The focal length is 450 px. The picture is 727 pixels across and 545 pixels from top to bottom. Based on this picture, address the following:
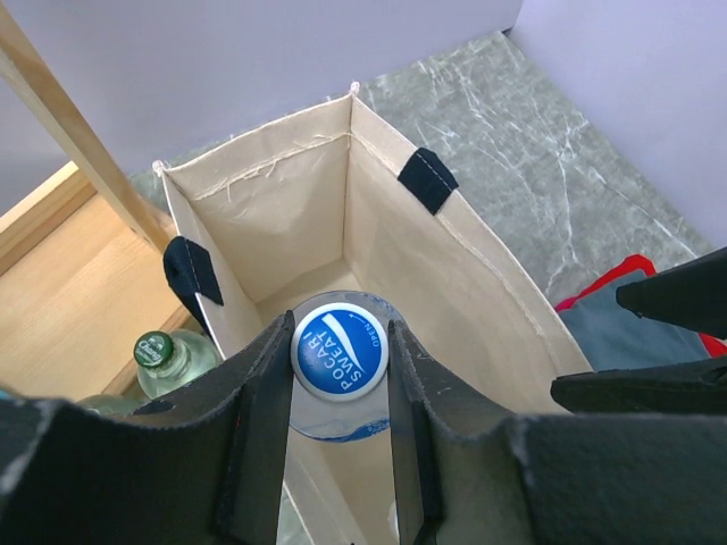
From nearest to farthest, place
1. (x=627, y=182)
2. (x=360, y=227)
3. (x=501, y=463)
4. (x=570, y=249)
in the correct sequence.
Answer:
(x=501, y=463) → (x=360, y=227) → (x=570, y=249) → (x=627, y=182)

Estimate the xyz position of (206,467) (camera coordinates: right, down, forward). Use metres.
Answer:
(-0.022, 0.027, 0.062)

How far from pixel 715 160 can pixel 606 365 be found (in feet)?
1.098

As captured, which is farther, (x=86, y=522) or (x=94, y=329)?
(x=94, y=329)

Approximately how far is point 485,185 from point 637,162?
24.8 cm

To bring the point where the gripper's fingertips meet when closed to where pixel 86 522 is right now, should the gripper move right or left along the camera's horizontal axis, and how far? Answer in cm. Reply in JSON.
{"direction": "left", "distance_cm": 2.0}

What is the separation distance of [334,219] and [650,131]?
1.622ft

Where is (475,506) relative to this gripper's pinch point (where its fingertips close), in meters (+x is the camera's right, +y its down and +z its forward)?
(0.018, 0.008, -0.101)

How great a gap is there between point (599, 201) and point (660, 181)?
0.365 ft

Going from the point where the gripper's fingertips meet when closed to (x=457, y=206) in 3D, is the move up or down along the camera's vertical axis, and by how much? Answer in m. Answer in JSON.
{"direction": "up", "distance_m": 0.061}

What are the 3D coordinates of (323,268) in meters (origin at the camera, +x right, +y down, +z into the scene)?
(-0.045, -0.008, 0.514)

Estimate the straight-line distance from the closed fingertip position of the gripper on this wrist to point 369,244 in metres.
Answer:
0.281

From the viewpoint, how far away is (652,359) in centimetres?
46.8

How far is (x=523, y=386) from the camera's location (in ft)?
0.984

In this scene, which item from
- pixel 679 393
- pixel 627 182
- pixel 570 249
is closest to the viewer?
pixel 679 393

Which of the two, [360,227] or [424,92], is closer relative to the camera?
[360,227]

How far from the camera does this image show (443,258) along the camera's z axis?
1.050 ft

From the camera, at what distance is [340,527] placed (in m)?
0.220

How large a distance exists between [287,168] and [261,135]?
35mm

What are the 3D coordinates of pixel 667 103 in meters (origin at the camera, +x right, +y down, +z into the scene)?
(0.406, -0.228, 0.584)

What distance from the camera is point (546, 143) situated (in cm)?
63.8

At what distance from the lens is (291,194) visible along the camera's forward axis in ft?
1.115

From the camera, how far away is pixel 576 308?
18.84 inches

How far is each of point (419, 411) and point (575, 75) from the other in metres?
0.763

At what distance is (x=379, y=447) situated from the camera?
0.450m

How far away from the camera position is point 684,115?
57.2cm

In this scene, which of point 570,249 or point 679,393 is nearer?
point 679,393
